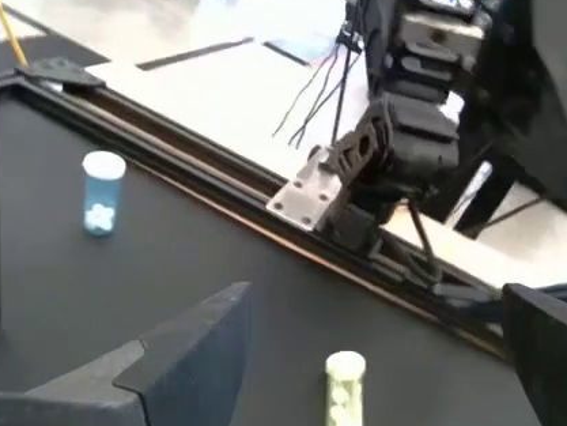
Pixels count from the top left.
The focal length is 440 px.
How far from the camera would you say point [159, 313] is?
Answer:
The image puts point [159, 313] at a depth of 322 millimeters.
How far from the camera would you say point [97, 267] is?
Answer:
The image puts point [97, 267] at a depth of 339 millimeters.
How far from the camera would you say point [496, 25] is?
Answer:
The image puts point [496, 25] at a depth of 150 millimeters.
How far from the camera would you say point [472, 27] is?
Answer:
The image puts point [472, 27] at a depth of 171 millimeters.
